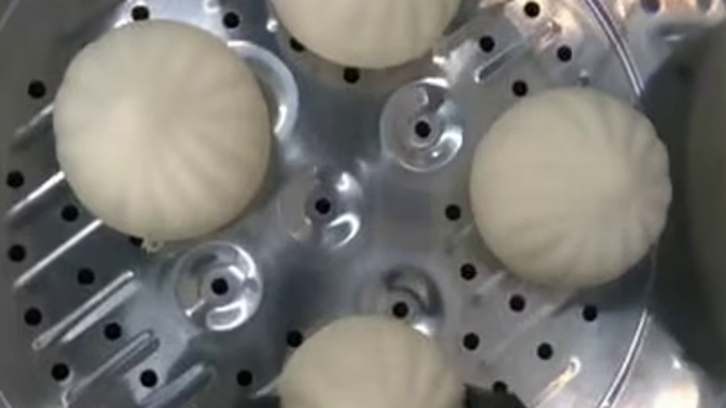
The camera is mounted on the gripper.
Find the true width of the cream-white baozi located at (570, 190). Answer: around 6.7 centimetres
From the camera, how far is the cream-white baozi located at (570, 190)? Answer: around 19.7 centimetres
